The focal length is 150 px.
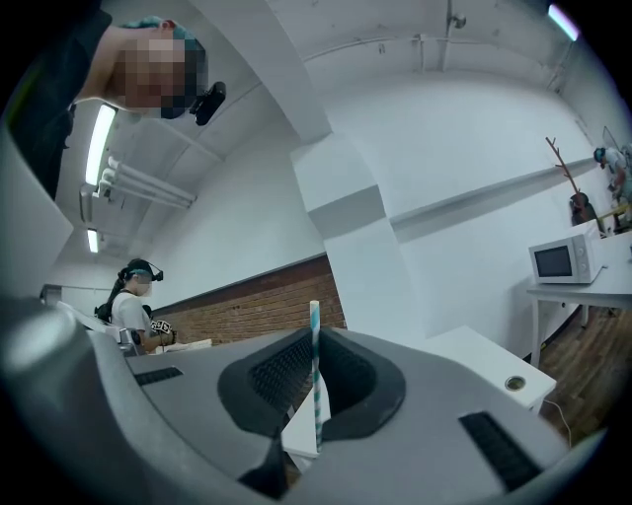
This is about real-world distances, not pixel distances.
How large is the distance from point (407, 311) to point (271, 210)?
3.771 ft

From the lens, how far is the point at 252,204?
1.230 metres

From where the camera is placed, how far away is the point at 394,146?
84.7cm

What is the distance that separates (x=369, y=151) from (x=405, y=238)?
2.135 feet

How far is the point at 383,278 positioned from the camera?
74.2 centimetres

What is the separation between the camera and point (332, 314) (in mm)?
993

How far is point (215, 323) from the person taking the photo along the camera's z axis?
1373 millimetres

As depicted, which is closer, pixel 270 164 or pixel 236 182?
pixel 270 164

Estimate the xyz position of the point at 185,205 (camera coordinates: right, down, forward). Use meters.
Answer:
(-1.904, -0.652, 1.688)

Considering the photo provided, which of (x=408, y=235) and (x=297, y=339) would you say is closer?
(x=297, y=339)

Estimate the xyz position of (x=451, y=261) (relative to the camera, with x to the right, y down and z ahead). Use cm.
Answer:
(85.8, 7.1, 75.9)

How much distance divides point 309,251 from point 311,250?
1.5 cm

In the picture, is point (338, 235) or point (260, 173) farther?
point (260, 173)

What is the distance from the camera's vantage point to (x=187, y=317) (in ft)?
5.250

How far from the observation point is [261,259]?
110.0cm

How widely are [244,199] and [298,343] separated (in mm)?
1471

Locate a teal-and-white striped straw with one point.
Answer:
[316, 381]

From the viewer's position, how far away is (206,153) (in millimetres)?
1394
